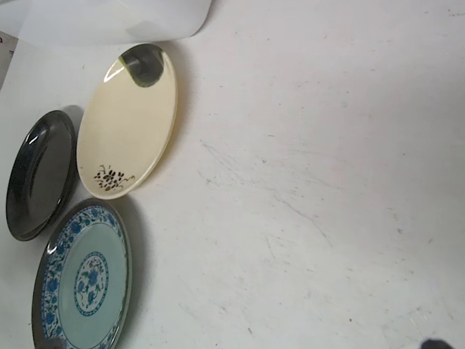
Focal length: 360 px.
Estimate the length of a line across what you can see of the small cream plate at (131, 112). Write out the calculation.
Physical size ~ 15.1 cm
Edges: (95, 196), (161, 49)
Apparent size = sqrt((161 - 95)**2 + (196 - 49)**2) = 161 px
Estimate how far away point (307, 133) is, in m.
0.250
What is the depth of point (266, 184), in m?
0.258
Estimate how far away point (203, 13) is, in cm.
33.8
